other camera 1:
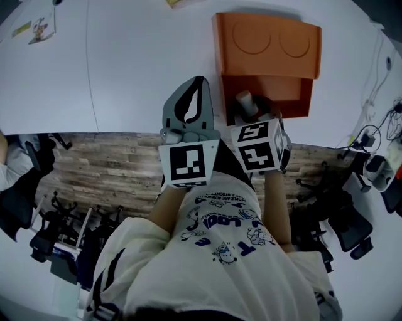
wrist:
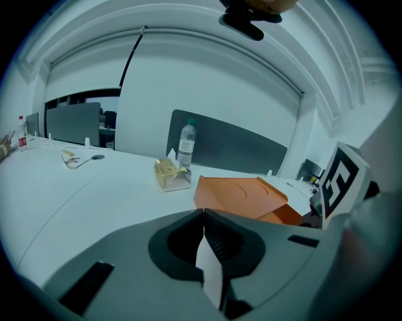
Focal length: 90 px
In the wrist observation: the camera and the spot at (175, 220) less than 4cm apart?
no
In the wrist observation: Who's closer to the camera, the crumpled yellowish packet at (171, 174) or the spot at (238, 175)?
The crumpled yellowish packet at (171, 174), it seems.
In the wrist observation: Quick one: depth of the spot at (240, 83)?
Depth: 61.5cm.
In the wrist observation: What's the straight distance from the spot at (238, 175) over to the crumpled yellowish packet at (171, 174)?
40.2cm or so.
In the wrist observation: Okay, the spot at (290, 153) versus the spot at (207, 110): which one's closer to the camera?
The closer one is the spot at (207, 110).
